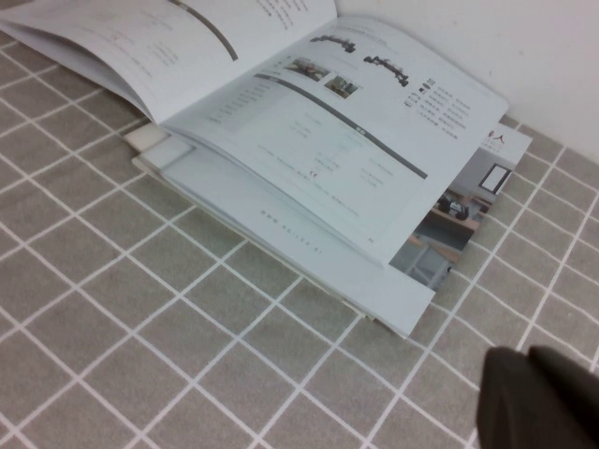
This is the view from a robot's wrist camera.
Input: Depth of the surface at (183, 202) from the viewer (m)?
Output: approx. 0.417 meters
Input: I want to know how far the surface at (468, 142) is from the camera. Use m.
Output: approx. 0.522 meters
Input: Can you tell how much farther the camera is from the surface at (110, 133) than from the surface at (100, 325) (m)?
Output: approx. 0.112 meters
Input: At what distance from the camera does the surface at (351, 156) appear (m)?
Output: approx. 0.455 meters
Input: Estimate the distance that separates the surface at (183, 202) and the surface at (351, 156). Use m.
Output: approx. 0.139 meters
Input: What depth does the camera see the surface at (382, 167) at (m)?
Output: approx. 0.460 meters
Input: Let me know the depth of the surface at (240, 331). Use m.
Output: approx. 0.354 meters
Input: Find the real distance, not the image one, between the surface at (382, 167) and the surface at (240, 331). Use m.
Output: approx. 0.190 meters
